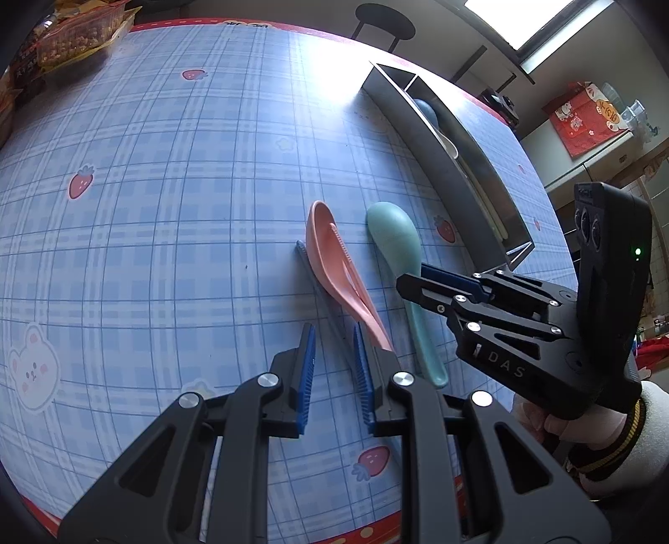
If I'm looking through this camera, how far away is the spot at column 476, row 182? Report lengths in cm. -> 27.6
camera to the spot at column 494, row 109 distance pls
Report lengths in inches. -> 37.3
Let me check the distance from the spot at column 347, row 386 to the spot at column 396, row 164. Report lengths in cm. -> 20.6
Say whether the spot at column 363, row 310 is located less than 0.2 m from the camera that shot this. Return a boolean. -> true
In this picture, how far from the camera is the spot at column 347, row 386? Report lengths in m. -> 0.151
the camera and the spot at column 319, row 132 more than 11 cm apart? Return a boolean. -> true
